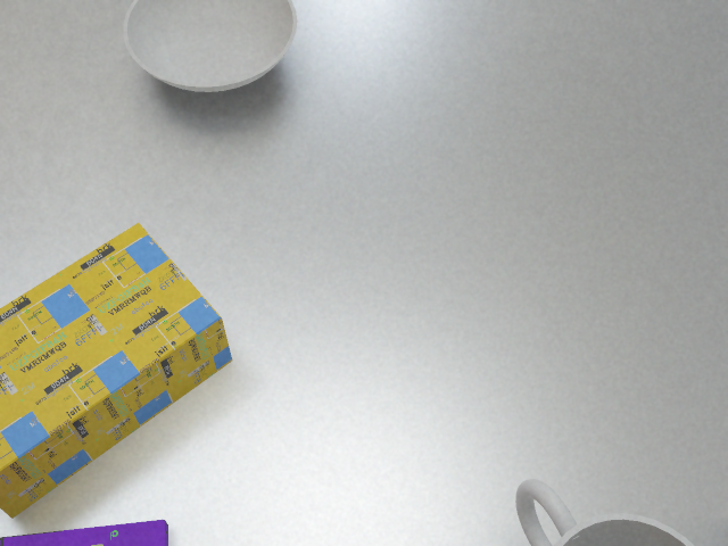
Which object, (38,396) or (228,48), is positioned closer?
(38,396)

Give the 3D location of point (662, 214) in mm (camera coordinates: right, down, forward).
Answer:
(211, -41, 622)

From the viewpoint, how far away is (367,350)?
562 mm

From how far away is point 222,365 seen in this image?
551mm

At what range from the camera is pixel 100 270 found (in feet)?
1.714

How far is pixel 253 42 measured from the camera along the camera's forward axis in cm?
69.8

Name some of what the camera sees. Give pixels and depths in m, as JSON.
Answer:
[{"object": "bowl", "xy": [208, 40], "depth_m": 0.698}]

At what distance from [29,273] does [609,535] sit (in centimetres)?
39.8

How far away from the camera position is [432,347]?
0.564m

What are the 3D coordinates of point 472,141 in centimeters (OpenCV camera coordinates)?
(8.1, -9.7, 65.4)

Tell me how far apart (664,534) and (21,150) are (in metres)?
0.500

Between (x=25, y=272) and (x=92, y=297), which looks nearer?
(x=92, y=297)

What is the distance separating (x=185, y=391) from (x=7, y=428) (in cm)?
10.8

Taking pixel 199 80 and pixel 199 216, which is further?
pixel 199 80

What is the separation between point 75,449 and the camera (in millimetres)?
497

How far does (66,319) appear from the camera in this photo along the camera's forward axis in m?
0.505

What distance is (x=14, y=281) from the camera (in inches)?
23.02

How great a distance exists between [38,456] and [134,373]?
0.066 m
